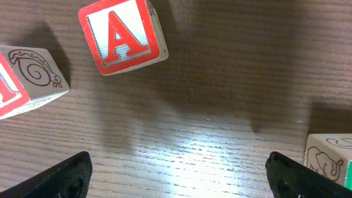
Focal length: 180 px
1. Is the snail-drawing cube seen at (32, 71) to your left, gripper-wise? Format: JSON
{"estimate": true}
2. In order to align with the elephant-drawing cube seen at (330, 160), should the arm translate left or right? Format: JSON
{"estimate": "right"}
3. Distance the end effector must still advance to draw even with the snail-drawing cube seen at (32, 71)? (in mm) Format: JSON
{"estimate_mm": 20}
